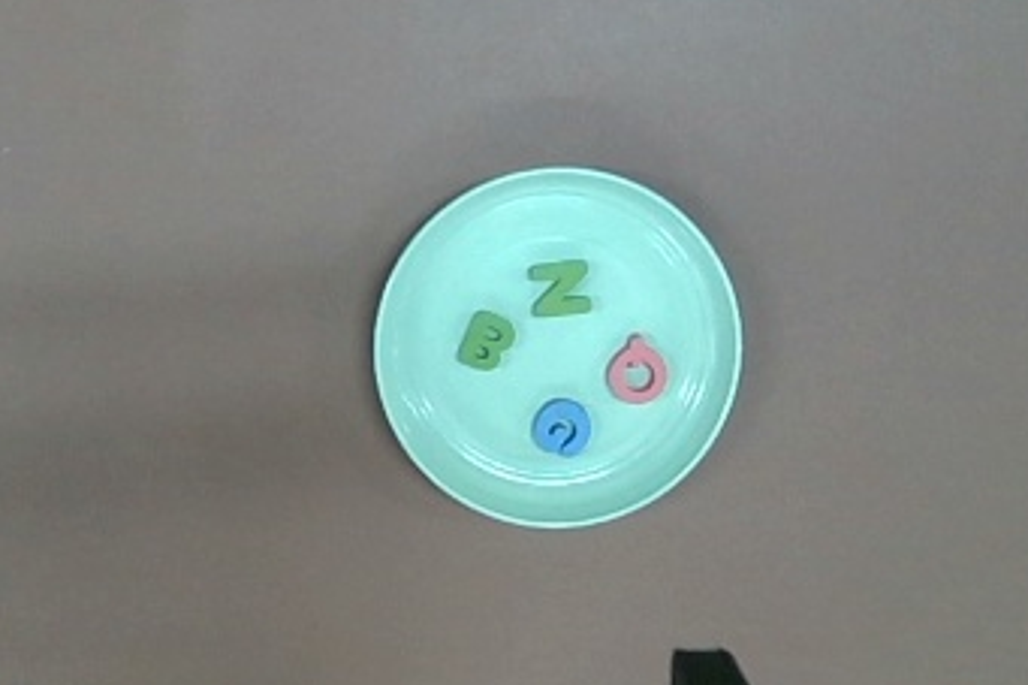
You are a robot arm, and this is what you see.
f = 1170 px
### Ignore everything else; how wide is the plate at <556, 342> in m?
0.198

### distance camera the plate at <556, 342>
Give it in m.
0.650

